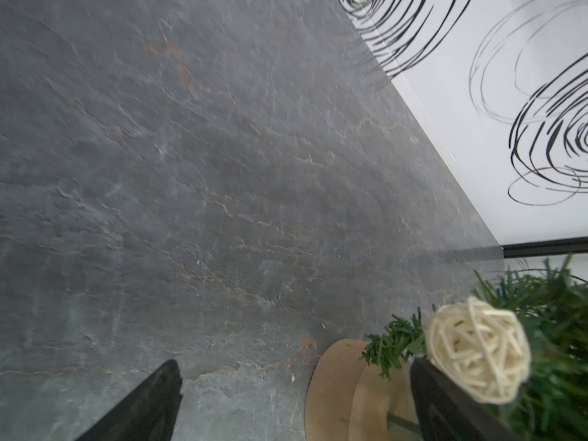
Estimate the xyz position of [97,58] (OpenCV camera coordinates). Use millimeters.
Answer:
(-129, -100, 163)

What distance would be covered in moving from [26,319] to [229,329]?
110 mm

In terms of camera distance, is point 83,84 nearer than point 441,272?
Yes

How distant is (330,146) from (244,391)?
248 mm

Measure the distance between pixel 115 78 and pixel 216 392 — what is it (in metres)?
0.212

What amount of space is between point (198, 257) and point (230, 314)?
4.7 centimetres

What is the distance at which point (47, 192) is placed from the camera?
13.6cm

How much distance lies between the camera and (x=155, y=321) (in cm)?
15.6

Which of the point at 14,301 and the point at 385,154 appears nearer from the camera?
the point at 14,301

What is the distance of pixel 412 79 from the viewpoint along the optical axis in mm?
472

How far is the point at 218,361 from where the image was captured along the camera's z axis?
17.5cm

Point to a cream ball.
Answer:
(478, 351)

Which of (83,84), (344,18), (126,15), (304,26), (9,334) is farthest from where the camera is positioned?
(344,18)

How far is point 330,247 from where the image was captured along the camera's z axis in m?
0.267

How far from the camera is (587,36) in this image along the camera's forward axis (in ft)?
1.177

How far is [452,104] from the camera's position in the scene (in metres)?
0.483

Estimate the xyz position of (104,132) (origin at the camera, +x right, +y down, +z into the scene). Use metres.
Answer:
(-0.121, -0.052, 0.157)

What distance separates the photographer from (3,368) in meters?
0.115
